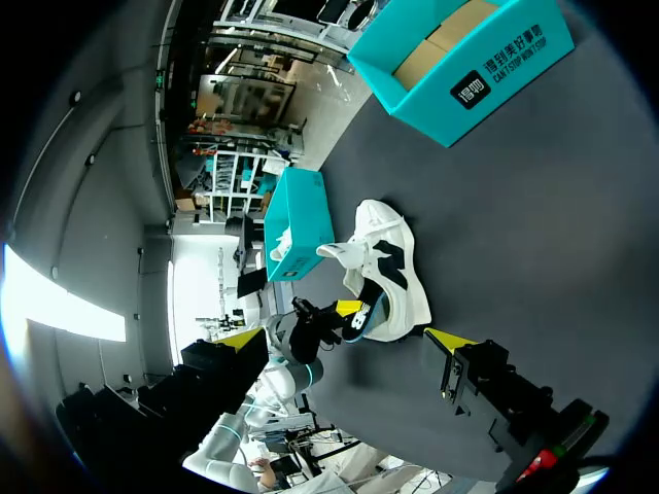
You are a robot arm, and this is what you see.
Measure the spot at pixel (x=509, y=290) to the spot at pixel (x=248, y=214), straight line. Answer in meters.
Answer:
5.1
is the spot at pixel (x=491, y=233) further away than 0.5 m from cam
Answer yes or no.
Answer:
no
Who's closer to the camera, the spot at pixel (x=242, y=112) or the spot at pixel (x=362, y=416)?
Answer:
spot at pixel (x=362, y=416)
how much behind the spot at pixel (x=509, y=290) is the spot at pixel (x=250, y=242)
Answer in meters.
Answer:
3.3
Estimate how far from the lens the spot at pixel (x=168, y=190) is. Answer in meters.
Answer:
3.4
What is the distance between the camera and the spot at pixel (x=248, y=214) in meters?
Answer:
4.6
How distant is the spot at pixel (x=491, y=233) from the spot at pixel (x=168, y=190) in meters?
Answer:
5.4
